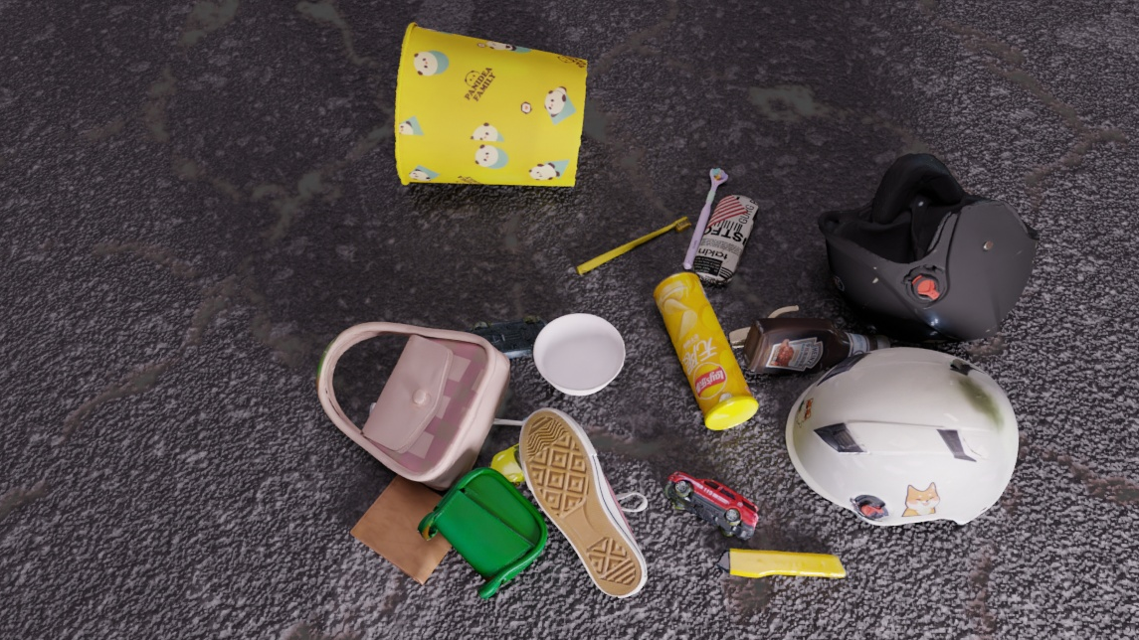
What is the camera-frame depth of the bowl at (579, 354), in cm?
120.1
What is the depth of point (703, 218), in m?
1.345
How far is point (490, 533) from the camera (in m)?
1.040
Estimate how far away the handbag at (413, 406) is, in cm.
114.1
